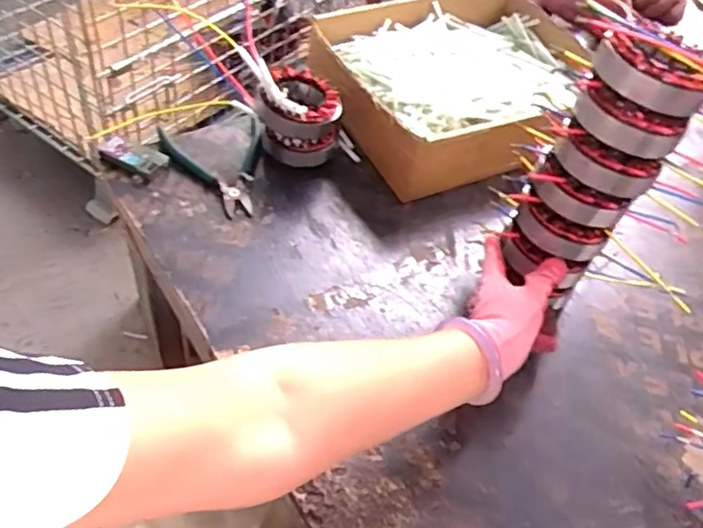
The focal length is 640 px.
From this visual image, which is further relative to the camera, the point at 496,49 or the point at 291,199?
the point at 496,49

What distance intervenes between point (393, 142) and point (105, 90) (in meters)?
0.754

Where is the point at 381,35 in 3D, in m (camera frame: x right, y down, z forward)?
(0.038, -0.286, 0.803)

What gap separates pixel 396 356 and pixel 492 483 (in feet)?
0.560

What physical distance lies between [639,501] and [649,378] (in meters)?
0.129

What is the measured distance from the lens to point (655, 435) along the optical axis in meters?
0.575

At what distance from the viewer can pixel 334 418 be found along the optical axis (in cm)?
38.3

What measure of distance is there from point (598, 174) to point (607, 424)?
0.227m

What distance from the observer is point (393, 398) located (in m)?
0.412

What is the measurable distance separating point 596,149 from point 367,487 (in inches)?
12.74

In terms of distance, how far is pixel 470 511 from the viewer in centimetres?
50.9

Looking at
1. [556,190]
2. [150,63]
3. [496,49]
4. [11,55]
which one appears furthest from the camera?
[11,55]

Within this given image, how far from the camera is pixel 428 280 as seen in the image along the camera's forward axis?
652 mm

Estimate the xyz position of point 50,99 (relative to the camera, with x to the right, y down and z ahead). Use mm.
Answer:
(-610, -333, 1298)

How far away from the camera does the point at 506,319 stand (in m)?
0.507

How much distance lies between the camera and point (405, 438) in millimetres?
538

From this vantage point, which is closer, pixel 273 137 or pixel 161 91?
pixel 273 137

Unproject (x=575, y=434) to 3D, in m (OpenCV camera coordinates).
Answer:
(0.197, 0.150, 0.565)

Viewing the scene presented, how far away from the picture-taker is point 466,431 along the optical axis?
0.550 meters

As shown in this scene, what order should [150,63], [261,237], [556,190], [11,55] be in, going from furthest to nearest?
[11,55] → [150,63] → [261,237] → [556,190]

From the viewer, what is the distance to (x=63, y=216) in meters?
1.365

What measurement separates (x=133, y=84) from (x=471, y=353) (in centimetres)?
97.7

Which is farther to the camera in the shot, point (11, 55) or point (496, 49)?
point (11, 55)
